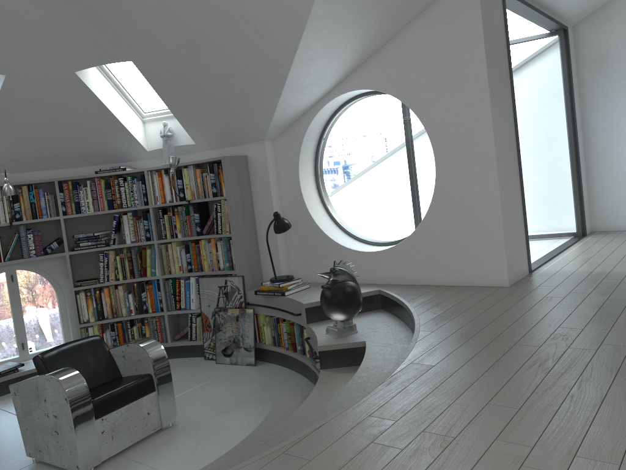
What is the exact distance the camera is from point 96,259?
6001mm

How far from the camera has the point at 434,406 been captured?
226cm

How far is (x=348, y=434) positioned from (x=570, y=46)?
18.9 ft

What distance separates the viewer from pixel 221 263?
559 cm

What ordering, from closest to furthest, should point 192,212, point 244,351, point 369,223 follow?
point 244,351 → point 192,212 → point 369,223

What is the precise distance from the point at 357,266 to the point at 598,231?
3.37 m

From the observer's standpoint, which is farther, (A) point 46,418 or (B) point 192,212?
(B) point 192,212

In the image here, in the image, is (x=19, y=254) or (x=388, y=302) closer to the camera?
(x=388, y=302)

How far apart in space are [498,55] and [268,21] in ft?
6.14

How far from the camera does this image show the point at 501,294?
403 centimetres

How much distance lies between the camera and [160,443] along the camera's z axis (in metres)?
3.80

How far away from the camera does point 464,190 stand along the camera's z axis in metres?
4.35

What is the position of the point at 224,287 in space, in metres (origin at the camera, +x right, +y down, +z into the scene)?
(-0.90, 0.70, 5.48)

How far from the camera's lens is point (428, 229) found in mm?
4595

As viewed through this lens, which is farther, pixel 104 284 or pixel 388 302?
pixel 104 284

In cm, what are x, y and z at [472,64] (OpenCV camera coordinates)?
(123, -119, 419)

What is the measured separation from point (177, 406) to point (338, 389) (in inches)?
65.8

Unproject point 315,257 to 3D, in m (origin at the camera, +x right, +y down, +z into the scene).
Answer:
(0.02, 0.38, 5.40)

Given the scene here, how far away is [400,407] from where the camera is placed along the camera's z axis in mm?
2287

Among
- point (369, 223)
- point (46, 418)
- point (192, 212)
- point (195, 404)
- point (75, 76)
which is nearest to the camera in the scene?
point (46, 418)

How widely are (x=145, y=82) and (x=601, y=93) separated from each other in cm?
1589

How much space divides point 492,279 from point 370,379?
5.48ft

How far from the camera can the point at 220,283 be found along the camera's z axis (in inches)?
217
